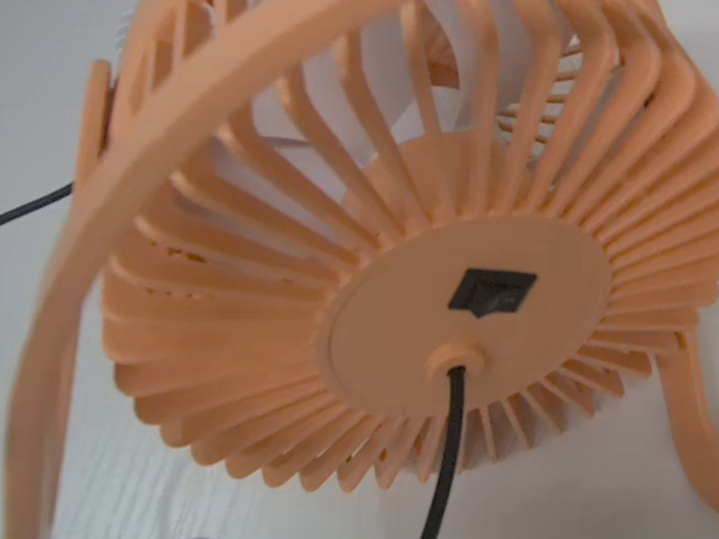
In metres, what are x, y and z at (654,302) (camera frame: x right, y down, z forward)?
(0.064, 0.007, 0.141)

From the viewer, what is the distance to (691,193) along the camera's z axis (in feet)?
0.392

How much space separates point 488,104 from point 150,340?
67mm

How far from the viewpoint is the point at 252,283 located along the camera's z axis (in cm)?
12.3

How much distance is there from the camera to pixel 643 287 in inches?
5.38

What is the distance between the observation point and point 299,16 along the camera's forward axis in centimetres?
7.3

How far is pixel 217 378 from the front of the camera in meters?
0.136

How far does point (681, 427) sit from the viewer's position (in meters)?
0.170

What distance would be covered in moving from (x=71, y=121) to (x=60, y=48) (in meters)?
0.072

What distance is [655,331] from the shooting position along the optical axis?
0.156 m

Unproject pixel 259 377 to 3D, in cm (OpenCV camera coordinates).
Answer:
(-1.6, 1.8, 13.8)

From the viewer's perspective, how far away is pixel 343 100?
0.103 metres

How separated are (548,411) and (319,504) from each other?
0.232 ft

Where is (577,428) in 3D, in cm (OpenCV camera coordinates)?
(6.2, 4.2, 19.0)

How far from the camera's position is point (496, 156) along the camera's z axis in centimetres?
11.0

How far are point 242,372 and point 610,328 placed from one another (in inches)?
2.98

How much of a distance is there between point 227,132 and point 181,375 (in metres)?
0.050
